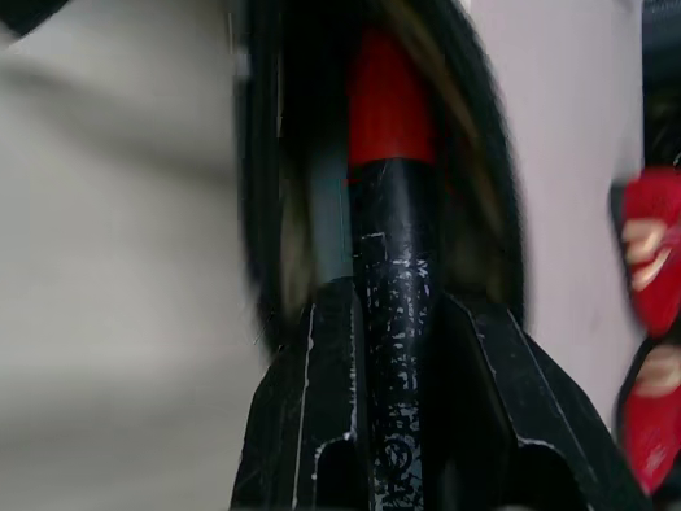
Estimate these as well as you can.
### Give me the direct distance from pixel (x=262, y=26) to pixel (x=287, y=318).
Options: 5.4 centimeters | 2.0 centimeters | 3.3 centimeters
5.4 centimeters

### Give me the direct distance from pixel (x=475, y=378) to pixel (x=284, y=335).
Options: 4.2 centimeters | 1.1 centimeters | 2.1 centimeters
4.2 centimeters

### Give me the direct distance from pixel (x=75, y=122) to pixel (x=540, y=409).
Options: 6.2 centimeters | 12.0 centimeters
12.0 centimeters

### Figure out whether pixel (x=287, y=318) or pixel (x=577, y=402) is nearer the camera.
Options: pixel (x=577, y=402) | pixel (x=287, y=318)
pixel (x=577, y=402)

### the depth at pixel (x=475, y=378)?
Options: 1.7 centimeters | 3.5 centimeters | 7.0 centimeters
7.0 centimeters

### How far back from the lens is pixel (x=262, y=26)?
Options: 8.7 centimeters | 38.1 centimeters | 18.2 centimeters | 4.2 centimeters
8.7 centimeters

### I want to know how far pixel (x=540, y=409) is from the camera.
Options: 8.8 centimeters | 6.2 centimeters | 12.7 centimeters | 18.1 centimeters
6.2 centimeters

### Tell me the distance between the camera and pixel (x=75, y=122).
Options: 12.5 centimeters | 7.2 centimeters
12.5 centimeters

